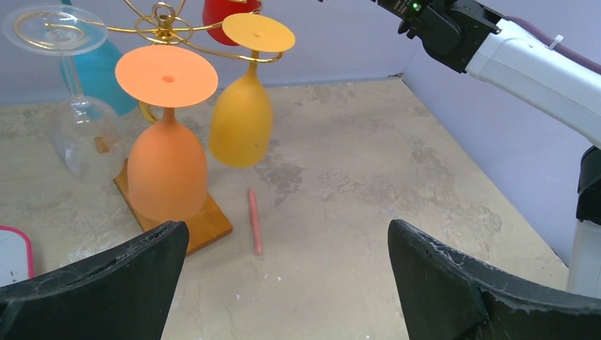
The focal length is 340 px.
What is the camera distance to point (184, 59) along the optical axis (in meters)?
0.28

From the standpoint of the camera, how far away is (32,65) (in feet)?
2.01

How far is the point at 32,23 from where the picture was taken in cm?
26.4

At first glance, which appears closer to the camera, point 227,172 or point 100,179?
point 100,179

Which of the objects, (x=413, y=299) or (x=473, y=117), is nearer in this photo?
(x=413, y=299)

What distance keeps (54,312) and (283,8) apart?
0.77 metres

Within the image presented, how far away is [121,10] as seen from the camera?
1.968 ft

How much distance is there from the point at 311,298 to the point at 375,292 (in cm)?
11.8

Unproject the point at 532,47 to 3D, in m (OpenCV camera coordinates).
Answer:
(0.237, -0.125, 0.335)

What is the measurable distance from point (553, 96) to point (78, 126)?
485 millimetres

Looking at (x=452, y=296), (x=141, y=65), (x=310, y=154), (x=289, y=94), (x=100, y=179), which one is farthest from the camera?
(x=289, y=94)

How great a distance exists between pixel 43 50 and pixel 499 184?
3.139 feet

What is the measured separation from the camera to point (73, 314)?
7.5 centimetres

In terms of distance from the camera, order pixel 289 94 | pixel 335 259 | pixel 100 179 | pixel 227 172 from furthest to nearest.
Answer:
pixel 289 94 > pixel 227 172 > pixel 335 259 > pixel 100 179

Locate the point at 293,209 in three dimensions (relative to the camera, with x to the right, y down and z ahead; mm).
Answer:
(-14, 75, 635)

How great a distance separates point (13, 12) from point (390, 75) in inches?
38.93

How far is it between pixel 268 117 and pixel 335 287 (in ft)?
1.03

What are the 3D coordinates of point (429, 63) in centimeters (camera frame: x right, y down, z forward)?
(39.1, -32.3, 100.7)

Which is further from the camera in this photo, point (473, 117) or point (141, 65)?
point (473, 117)

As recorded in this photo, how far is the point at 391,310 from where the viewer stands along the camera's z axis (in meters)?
0.56

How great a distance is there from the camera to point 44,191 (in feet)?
1.75

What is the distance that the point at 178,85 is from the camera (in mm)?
261

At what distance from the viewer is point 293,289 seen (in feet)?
1.76
